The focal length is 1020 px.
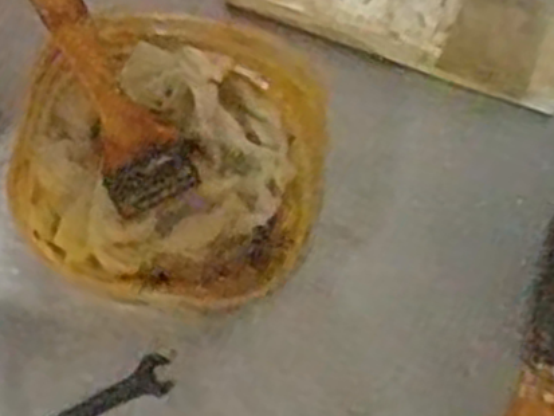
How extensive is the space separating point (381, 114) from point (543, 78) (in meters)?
0.088

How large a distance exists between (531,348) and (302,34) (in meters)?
0.213

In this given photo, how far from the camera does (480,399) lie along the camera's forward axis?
1.854 feet

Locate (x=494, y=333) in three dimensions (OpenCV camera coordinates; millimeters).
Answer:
(118, 69, 572)

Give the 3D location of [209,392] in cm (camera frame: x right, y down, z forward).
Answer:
(-3.7, 10.0, 55.3)

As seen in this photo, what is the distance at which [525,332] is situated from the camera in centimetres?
57.0

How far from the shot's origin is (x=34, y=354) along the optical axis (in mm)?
559

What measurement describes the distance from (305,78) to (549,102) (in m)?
0.132

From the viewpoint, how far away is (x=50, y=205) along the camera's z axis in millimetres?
536

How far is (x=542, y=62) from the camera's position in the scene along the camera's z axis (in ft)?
1.849

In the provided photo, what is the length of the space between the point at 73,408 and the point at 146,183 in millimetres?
135

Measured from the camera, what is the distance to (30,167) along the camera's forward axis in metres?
0.534

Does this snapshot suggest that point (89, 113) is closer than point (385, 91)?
Yes

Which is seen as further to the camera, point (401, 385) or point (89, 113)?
point (401, 385)

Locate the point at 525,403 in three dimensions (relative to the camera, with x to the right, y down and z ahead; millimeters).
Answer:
(132, 105, 562)

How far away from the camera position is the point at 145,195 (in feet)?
1.717

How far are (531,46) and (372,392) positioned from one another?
20.5cm

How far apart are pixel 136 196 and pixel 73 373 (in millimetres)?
111

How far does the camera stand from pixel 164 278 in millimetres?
533

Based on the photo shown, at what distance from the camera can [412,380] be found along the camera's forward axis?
1.859ft
